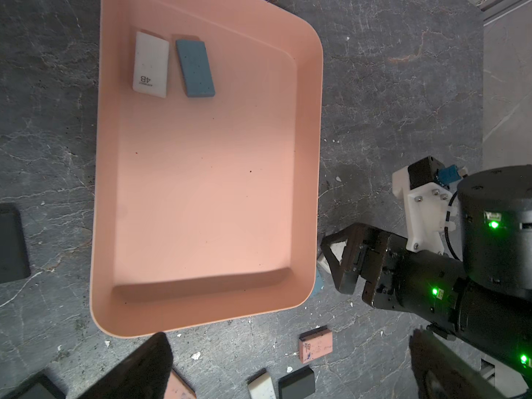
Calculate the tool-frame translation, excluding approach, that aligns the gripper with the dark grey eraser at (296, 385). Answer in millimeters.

6 mm right / 206 mm down

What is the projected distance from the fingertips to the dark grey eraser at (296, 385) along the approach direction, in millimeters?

104 mm

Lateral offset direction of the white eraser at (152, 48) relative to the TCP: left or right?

Left

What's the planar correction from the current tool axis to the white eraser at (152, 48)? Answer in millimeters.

117 mm left / 109 mm up

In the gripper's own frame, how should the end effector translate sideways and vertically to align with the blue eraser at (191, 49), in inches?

4 in left / 4 in up

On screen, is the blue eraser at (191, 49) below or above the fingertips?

Above

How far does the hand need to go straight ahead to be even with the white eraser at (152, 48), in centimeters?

18 cm

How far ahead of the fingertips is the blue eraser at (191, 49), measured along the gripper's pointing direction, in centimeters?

19 cm

